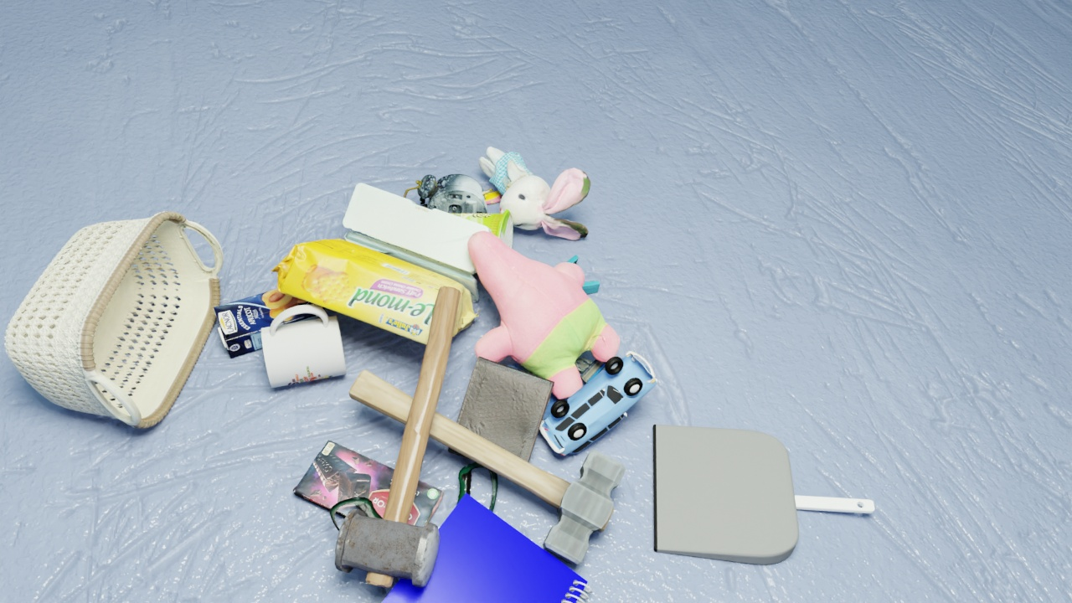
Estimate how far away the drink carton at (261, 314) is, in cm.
99.5
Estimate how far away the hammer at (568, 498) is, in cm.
86.2
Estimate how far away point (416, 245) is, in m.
1.00
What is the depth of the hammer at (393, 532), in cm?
82.0
